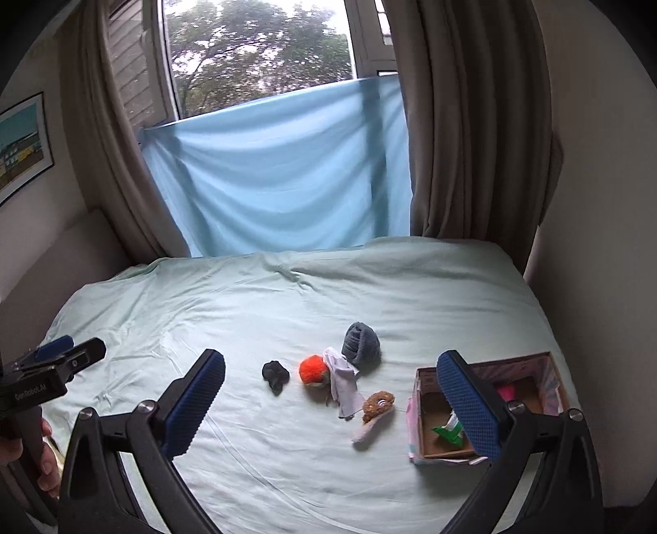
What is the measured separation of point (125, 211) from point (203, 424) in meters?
1.06

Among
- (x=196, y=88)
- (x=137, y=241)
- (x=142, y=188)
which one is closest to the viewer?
(x=196, y=88)

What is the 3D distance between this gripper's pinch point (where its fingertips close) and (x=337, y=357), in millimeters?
455

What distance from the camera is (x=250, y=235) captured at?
1189 millimetres

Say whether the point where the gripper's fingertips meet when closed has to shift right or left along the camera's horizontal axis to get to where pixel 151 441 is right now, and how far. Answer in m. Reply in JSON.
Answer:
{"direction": "left", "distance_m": 0.054}

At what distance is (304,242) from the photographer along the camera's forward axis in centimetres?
119.0

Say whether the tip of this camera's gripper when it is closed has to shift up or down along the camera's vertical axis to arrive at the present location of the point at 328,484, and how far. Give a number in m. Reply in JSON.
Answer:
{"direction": "down", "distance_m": 0.342}

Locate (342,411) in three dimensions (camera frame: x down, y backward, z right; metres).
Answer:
(0.270, -0.474, 0.028)

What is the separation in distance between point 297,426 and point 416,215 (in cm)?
76.8

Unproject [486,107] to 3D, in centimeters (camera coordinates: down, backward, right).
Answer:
(-56.9, -54.3, 51.1)

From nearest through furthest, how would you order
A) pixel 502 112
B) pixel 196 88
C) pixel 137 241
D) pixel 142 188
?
pixel 502 112 < pixel 196 88 < pixel 142 188 < pixel 137 241

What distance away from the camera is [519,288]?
0.61 meters

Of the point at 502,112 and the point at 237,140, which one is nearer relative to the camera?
the point at 502,112

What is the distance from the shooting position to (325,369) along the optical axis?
513 millimetres

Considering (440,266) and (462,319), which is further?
(440,266)

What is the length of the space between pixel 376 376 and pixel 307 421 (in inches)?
7.21

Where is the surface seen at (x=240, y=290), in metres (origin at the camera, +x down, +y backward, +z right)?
(0.029, -0.827, -0.306)

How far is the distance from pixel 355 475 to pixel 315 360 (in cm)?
26.5

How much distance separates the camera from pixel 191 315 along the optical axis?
766 millimetres

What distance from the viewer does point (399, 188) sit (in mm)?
977

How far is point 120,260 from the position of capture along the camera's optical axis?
102.5 cm

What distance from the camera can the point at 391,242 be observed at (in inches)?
33.00

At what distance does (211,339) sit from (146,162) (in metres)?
1.00

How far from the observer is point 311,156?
923 millimetres

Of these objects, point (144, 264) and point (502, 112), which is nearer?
point (502, 112)

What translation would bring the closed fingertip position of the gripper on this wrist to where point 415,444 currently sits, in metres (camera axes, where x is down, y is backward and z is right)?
(0.244, -0.222, 0.148)

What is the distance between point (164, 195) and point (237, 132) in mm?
518
